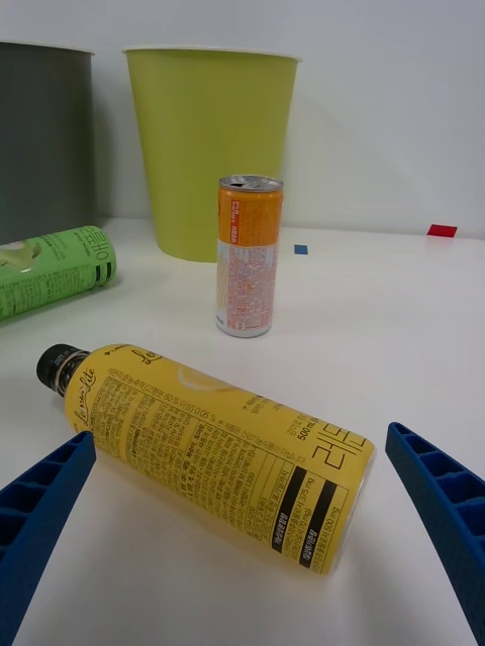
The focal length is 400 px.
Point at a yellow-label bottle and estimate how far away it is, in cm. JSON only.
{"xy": [212, 451], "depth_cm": 18.0}
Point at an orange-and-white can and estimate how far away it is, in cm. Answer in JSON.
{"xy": [248, 255], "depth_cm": 31.7}
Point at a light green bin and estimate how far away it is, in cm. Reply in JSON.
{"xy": [210, 145], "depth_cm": 42.7}
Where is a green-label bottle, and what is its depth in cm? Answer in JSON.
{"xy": [50, 267], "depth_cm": 36.7}
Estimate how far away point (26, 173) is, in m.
0.465
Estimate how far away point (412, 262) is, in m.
0.545
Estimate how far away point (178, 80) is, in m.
0.390
